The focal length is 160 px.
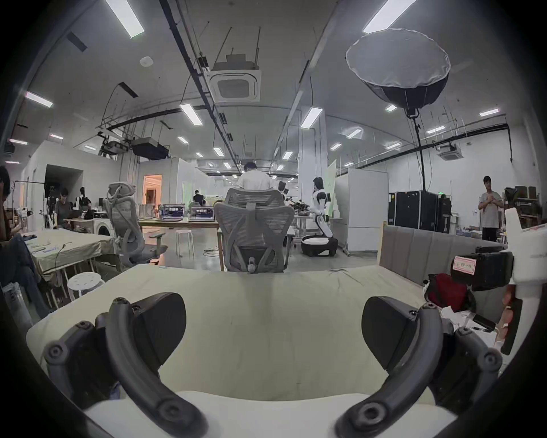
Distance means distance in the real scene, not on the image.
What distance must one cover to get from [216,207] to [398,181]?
7944 mm

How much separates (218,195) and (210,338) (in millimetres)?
7624

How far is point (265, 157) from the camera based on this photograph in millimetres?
8822

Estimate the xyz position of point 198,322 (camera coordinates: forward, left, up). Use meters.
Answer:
(0.520, 0.301, -0.413)

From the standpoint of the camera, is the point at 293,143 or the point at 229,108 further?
the point at 293,143

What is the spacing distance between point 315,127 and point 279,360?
7001 mm

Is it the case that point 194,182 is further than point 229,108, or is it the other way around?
point 194,182

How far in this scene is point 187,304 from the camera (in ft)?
2.058

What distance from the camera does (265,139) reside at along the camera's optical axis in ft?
24.919

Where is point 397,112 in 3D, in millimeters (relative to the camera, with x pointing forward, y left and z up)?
(4273, -4912, 4281)

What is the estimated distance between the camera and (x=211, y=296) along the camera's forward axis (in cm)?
73.1

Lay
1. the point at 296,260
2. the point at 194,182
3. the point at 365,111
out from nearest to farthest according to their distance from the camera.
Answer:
the point at 296,260, the point at 365,111, the point at 194,182

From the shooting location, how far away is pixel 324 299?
2.452 feet

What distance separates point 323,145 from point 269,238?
5981 mm

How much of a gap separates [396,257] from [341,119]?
23.712ft

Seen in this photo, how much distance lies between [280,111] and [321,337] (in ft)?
23.561

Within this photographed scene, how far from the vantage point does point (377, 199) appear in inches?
117.89

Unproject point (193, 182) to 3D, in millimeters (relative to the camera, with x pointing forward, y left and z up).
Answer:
(7022, 3817, 1772)

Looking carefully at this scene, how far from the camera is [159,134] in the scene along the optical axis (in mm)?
5399

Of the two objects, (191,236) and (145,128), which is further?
(145,128)

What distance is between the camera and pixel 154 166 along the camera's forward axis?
226.04 inches

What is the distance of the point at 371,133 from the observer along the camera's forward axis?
633.2 cm

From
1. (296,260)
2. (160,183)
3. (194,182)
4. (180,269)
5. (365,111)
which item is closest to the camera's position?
(180,269)
